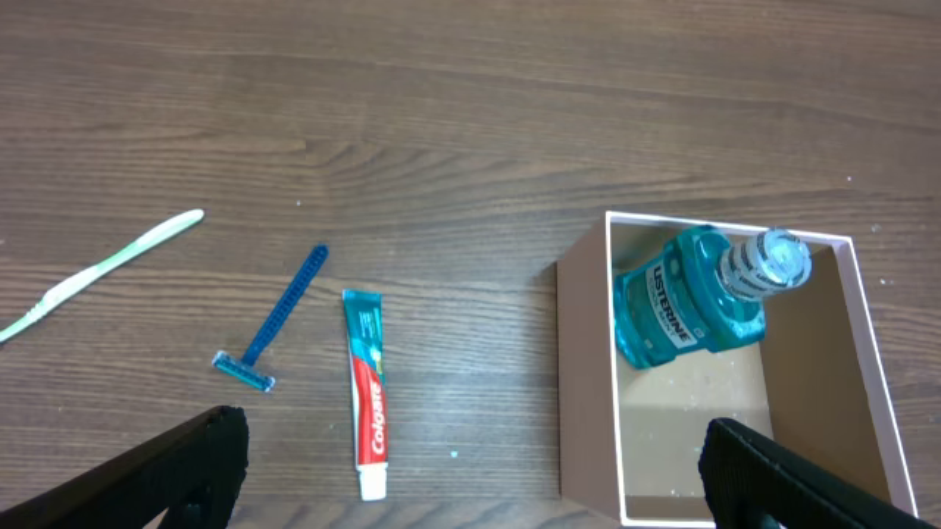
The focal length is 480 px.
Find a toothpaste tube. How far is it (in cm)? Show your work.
Location: (360, 301)
Edge pixels: (361, 292), (373, 500)
Size in the image = √((373 - 361)² + (500 - 292)²) = 208 px
Real size ≈ 14.4 cm
Distance from the camera = focal length × real size / size in the image = 480 × 14.4 / 208 = 33.2 cm
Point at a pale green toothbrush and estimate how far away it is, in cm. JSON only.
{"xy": [171, 227], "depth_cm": 36.3}
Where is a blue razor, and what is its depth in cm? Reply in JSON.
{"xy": [240, 368], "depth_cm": 33.5}
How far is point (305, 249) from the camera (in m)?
0.377
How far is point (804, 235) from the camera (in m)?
0.330
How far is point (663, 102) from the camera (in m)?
0.483
